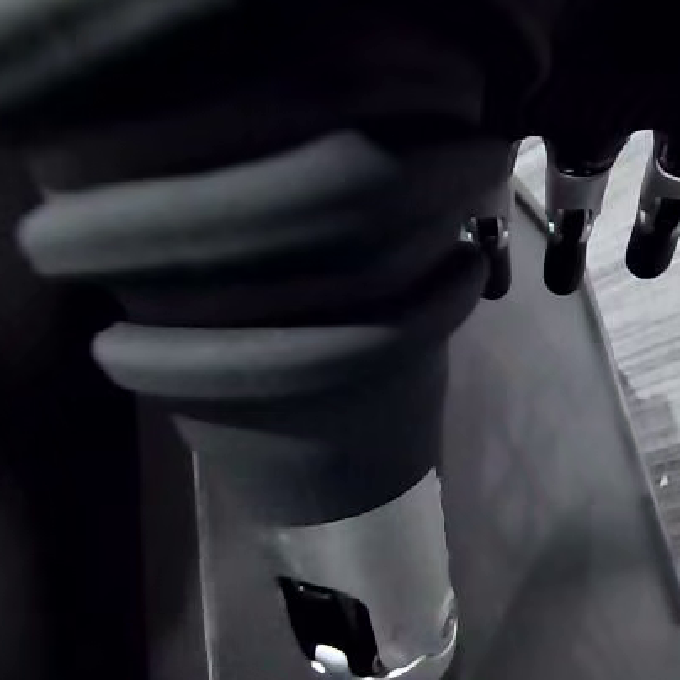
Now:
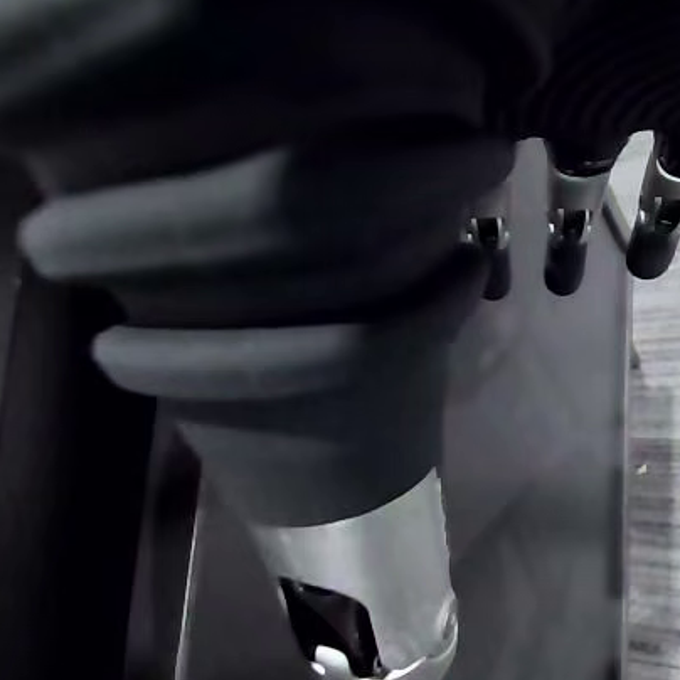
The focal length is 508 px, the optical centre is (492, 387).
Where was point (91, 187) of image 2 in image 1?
on the gripper
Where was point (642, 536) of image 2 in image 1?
out of view
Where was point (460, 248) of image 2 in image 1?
on the gripper
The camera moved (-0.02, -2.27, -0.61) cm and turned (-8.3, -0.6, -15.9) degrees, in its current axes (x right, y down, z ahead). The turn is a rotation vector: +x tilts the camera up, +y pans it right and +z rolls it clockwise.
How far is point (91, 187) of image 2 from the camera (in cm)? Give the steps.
In image 1: it moves with the camera, so can't triangulate
Depth ≈ 4.6 cm
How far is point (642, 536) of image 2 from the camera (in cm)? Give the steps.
In image 1: out of view, so can't triangulate
Depth ≈ 61.5 cm
